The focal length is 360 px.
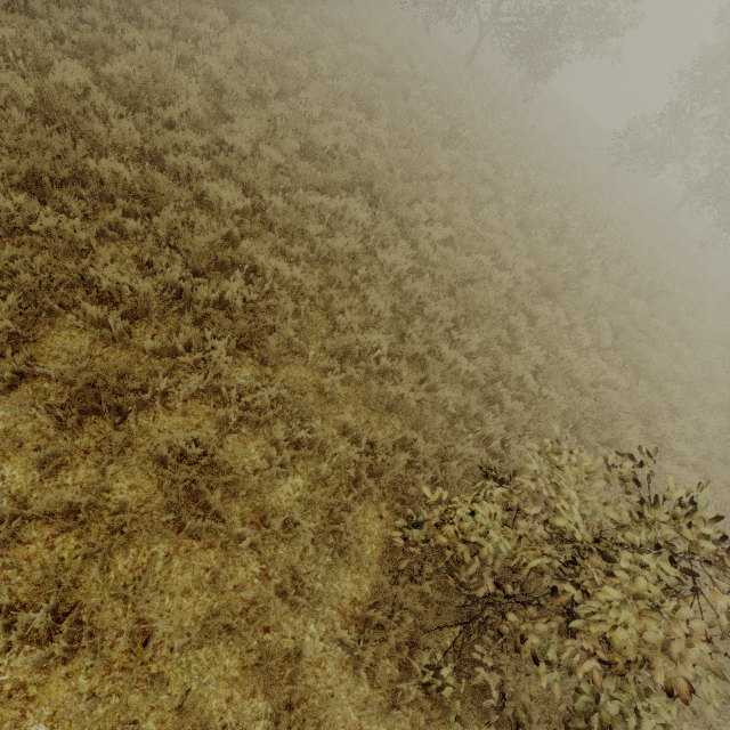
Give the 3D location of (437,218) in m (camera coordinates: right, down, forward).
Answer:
(1.73, -3.50, 8.71)

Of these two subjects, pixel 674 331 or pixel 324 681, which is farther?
pixel 674 331

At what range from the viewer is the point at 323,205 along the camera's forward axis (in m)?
6.95

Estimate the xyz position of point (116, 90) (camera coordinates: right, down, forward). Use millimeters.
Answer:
(-4004, -4427, 5891)

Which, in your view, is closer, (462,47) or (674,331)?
(674,331)

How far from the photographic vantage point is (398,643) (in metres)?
3.65

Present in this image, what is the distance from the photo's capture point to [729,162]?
57.4ft

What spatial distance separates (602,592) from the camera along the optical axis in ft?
8.66

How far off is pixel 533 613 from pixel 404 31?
77.8 ft

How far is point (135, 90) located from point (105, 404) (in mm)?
5918

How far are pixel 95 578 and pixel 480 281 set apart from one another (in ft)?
25.6

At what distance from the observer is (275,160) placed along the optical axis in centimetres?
728

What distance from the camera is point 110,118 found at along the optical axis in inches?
229

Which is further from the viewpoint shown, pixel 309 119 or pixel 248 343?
pixel 309 119

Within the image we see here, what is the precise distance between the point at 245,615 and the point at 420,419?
3.35 m

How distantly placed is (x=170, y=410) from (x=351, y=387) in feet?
7.66

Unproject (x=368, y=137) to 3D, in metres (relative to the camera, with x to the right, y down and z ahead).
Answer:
(0.10, -5.55, 8.90)

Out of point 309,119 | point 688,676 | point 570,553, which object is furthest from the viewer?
point 309,119

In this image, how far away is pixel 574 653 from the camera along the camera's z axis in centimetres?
323

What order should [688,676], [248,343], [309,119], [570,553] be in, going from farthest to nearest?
[309,119] → [248,343] → [570,553] → [688,676]

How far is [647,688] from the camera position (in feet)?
8.68

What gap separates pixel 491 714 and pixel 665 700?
163 cm

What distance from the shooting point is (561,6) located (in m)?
15.4
